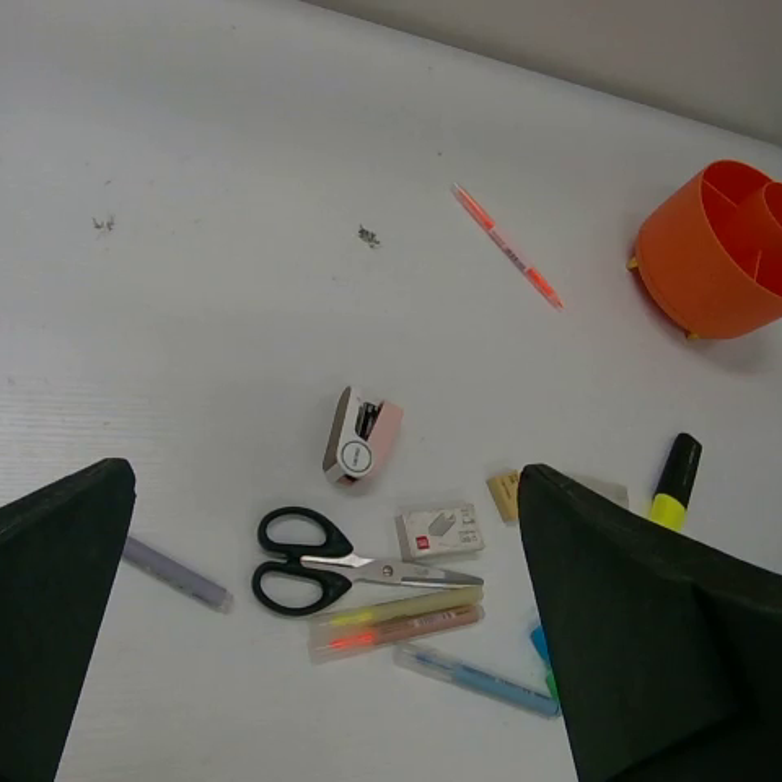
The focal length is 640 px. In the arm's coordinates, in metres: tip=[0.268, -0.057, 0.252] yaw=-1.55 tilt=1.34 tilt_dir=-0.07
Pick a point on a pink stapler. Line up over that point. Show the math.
Pink stapler: pixel (364, 430)
Spot straight below the gripper: (177, 604)
Gap right in the image ~ 0.104 m
Gap up in the image ~ 0.114 m
Image right, in the arm's axes = (cos(yaw), sin(yaw)) = (cos(-1.55), sin(-1.55)) = (0.021, -1.000)
Image up, in the arm's axes = (-sin(yaw), cos(yaw)) = (1.000, 0.021)
Move = gap right * image right + gap up * image up = 0.104 * (0.021, -1.000) + 0.114 * (1.000, 0.021) = (0.116, -0.102) m
Goal = tip + move = (0.268, -0.057) + (0.116, -0.102) = (0.384, -0.159) m
Length of the move = sqrt(0.116**2 + (-0.102)**2) = 0.154 m
Lined up already (within 0.02 m)? 0.154 >= 0.02, so no
